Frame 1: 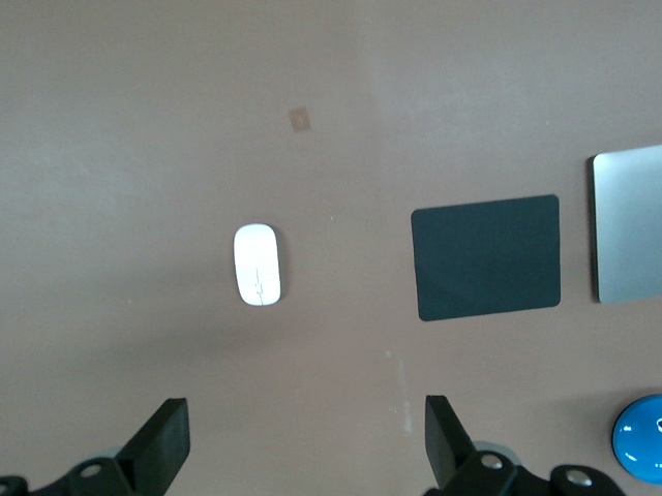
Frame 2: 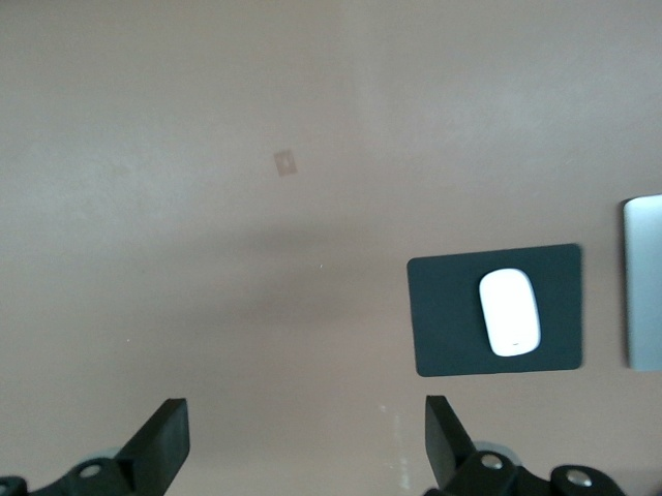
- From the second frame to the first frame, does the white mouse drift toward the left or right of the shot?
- Left
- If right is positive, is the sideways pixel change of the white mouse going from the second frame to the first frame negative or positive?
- Negative
